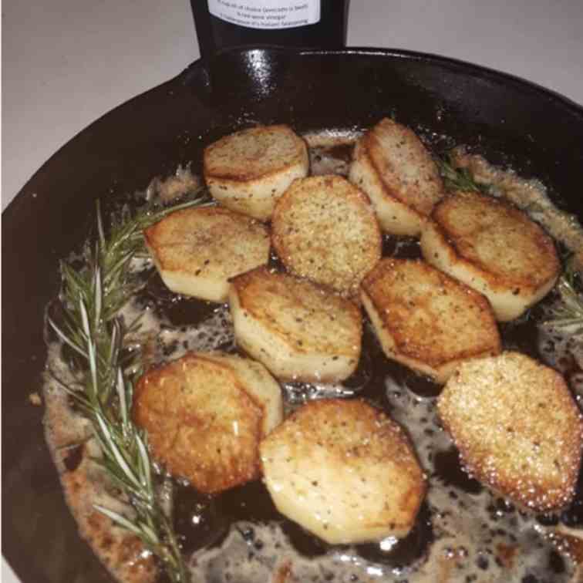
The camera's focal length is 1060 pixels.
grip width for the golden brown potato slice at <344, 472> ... 53 mm
